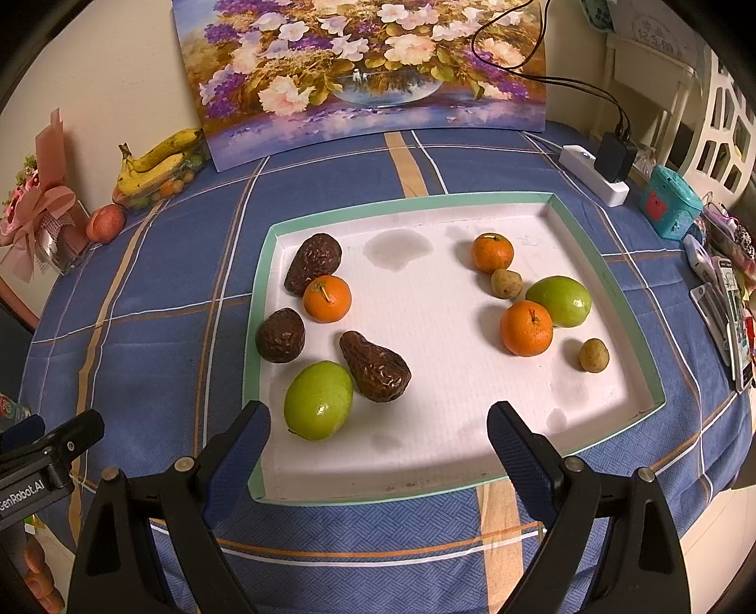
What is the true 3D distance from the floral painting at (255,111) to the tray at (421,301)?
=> 40.9cm
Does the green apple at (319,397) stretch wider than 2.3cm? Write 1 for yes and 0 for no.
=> 1
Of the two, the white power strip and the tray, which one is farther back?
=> the white power strip
